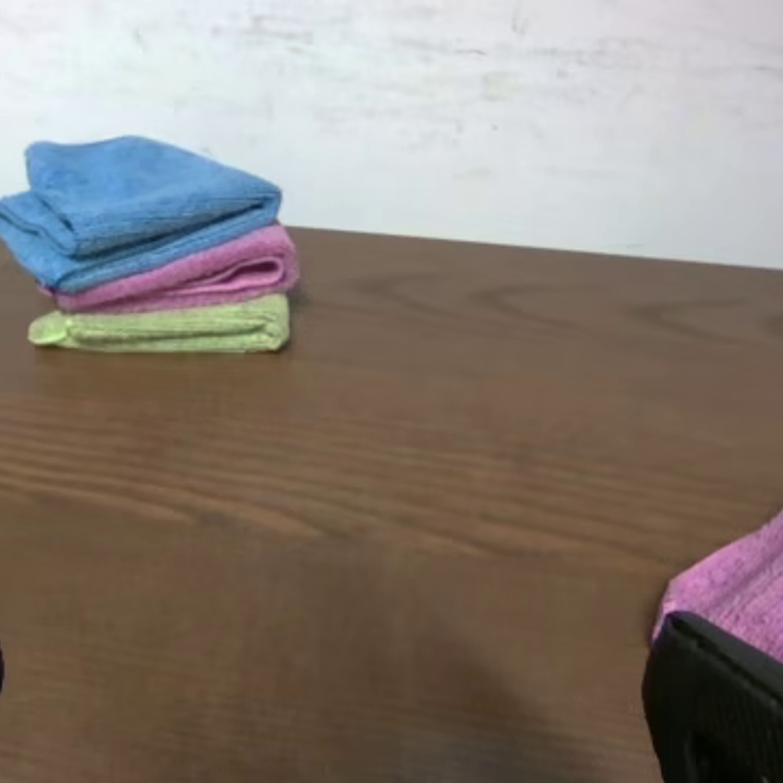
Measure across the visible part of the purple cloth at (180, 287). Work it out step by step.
Actual span: about 12.4 cm
Edge pixels: (100, 312), (293, 253)
Apparent span = sqrt((293 - 100)^2 + (312 - 253)^2) = 202 px
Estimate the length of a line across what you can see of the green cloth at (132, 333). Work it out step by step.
Actual span: about 15.4 cm
Edge pixels: (34, 341), (287, 321)
Apparent span = sqrt((287 - 34)^2 + (341 - 321)^2) = 254 px
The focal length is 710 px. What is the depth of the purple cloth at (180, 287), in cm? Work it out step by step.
Distance from the camera = focal length * actual span / apparent span = 710 * 12.4 / 202 = 43.6 cm
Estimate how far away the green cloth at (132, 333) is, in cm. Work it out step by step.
Distance from the camera = focal length * actual span / apparent span = 710 * 15.4 / 254 = 43.0 cm
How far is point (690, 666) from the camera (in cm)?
8.5
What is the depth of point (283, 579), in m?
0.297
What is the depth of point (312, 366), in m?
0.433
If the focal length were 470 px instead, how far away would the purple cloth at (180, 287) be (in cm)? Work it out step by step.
Distance from the camera = focal length * actual span / apparent span = 470 * 12.4 / 202 = 28.9 cm
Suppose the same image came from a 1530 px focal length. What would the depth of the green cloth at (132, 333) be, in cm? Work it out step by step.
Distance from the camera = focal length * actual span / apparent span = 1530 * 15.4 / 254 = 92.8 cm
